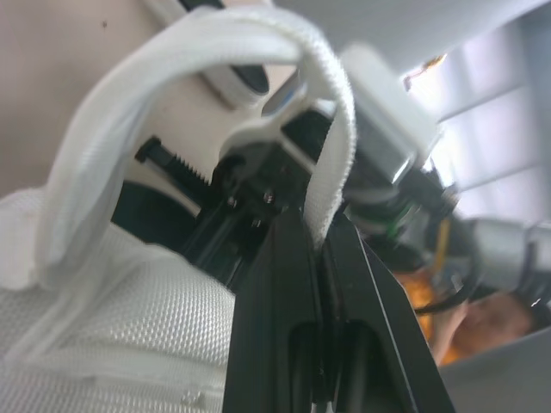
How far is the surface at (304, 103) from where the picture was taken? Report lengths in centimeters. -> 13.5 cm
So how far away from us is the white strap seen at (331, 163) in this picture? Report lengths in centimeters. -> 7.1 cm
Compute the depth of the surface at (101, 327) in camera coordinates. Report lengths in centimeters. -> 7.9 cm
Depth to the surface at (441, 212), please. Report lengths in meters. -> 0.132 m
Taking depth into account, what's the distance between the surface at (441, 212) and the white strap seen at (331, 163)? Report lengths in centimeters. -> 8.1 cm
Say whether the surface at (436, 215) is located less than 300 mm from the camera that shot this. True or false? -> True
